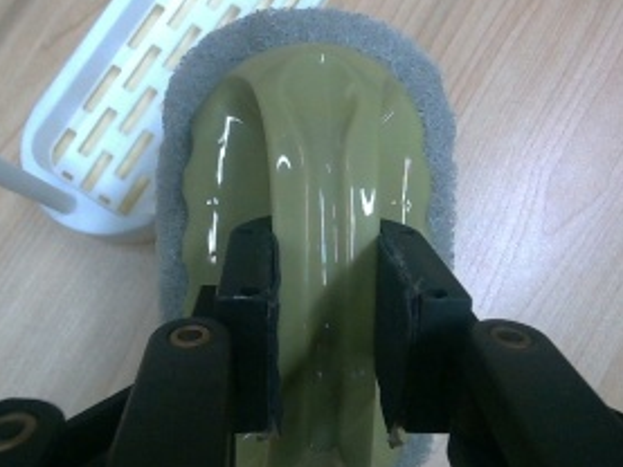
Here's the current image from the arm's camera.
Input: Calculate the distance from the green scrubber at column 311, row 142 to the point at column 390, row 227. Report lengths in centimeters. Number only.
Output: 2.4
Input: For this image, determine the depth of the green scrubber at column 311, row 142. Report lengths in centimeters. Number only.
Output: 9.6
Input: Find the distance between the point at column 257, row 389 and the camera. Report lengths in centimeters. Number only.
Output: 7.9
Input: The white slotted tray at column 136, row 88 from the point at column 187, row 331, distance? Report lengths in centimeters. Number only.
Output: 15.6
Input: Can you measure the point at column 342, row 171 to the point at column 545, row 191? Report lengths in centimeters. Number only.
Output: 14.8
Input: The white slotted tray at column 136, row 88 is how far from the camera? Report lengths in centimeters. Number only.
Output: 20.0
